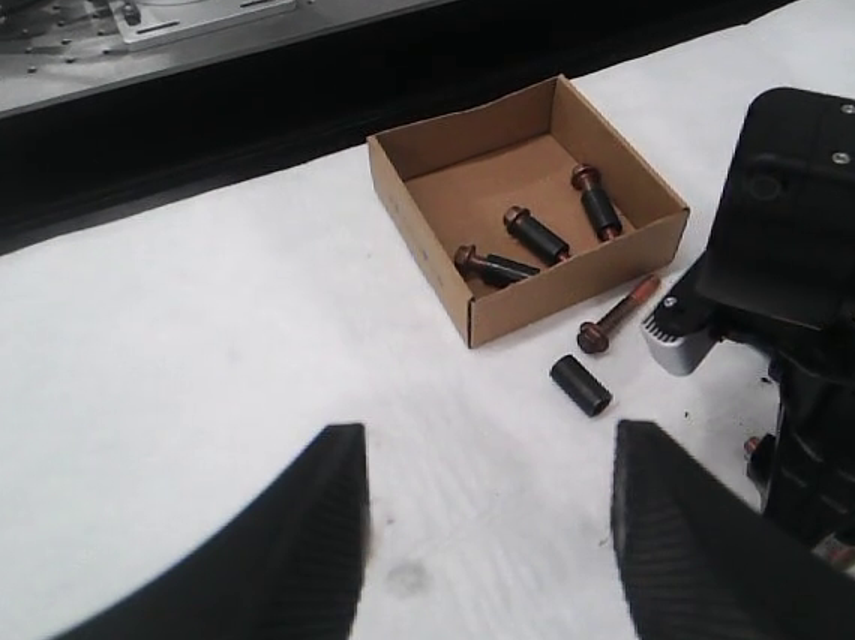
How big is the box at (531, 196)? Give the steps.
Physical size: about 15.8 cm
Opposite edges: (408, 249), (636, 152)
Apparent size = sqrt((636 - 408)^2 + (249 - 152)^2) = 248 px
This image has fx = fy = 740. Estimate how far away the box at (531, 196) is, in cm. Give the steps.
Depth = focal length * physical size / apparent size = 740 * 15.8 / 248 = 47.1 cm
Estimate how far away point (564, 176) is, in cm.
52.7
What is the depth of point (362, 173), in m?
0.532
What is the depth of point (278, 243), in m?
0.489
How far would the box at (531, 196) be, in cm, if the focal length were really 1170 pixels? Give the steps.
Depth = focal length * physical size / apparent size = 1170 * 15.8 / 248 = 74.5 cm
